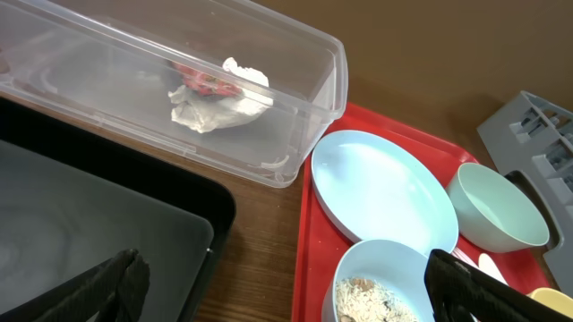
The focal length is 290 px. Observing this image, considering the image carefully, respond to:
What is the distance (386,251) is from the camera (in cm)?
24.8

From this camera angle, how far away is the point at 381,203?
0.34 meters

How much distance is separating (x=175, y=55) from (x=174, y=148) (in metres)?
0.10

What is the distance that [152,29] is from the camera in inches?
15.19

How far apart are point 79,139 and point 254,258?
0.562ft

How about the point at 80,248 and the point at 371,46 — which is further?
the point at 371,46

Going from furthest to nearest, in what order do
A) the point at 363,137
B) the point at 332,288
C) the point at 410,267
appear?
the point at 363,137 > the point at 410,267 > the point at 332,288

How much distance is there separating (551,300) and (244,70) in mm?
343

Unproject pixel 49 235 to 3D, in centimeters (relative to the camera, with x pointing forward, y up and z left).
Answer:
(20.3, -5.2, 16.8)

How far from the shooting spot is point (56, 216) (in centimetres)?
21.3

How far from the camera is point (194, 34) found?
1.257ft

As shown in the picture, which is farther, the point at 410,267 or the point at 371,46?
the point at 371,46

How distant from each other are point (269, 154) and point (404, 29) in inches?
16.65

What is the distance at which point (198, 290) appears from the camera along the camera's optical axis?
0.20 m

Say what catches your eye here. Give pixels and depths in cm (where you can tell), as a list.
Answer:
- clear tub (304,106)
- black tray (89,223): 21.8 cm
- cup (558,303)

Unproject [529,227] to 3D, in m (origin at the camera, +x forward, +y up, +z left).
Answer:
(0.355, -0.081, -0.300)

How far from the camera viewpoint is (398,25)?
21.11 inches

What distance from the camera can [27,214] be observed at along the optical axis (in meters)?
0.21
